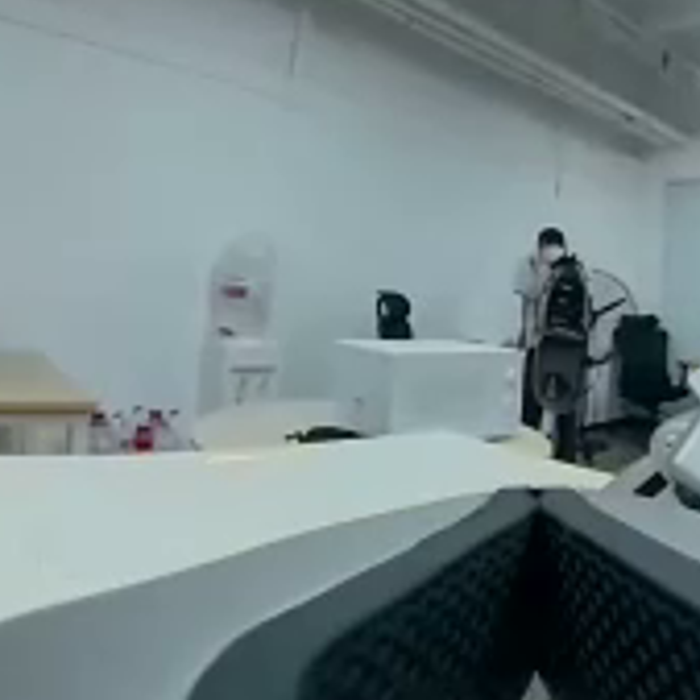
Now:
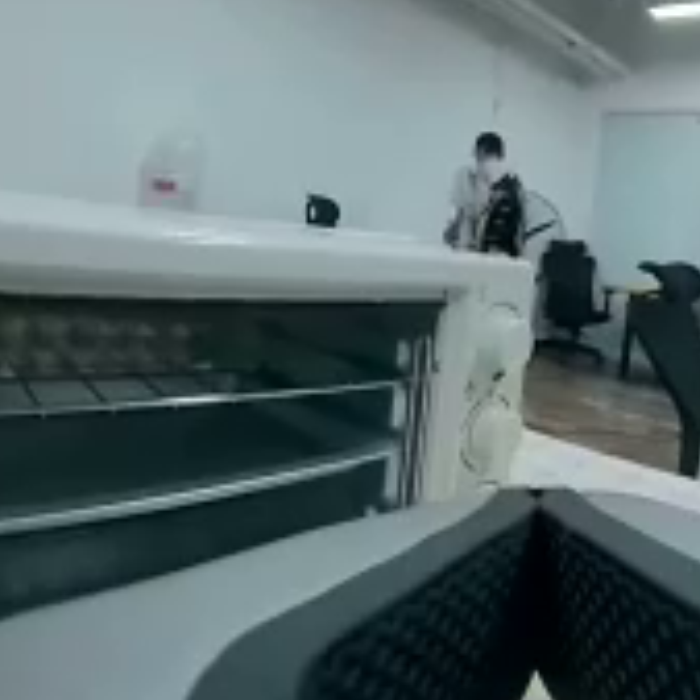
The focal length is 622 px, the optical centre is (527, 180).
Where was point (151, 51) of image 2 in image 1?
[215, 159]
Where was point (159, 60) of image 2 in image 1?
[224, 167]
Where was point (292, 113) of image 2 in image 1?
[357, 211]
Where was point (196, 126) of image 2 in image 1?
[264, 230]
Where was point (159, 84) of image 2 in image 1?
[225, 192]
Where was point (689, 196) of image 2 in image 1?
out of view
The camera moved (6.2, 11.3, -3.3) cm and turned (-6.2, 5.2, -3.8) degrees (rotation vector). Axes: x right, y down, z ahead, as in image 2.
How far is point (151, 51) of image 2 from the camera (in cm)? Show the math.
Same point in image 1: (215, 159)
Lens distortion: too large to triangulate
Depth ~ 275.6 cm
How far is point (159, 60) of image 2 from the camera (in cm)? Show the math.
Same point in image 1: (224, 167)
Lens distortion: too large to triangulate
Depth ~ 279.0 cm
